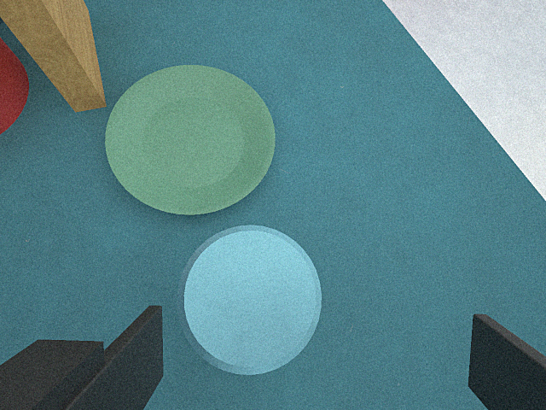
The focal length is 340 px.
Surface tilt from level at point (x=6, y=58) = 90 deg
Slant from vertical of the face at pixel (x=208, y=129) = 90 deg
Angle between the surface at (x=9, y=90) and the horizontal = 90 deg
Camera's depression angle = 72 deg
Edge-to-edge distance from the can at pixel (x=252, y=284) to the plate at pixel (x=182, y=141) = 4cm
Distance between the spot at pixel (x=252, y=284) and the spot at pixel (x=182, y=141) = 18cm
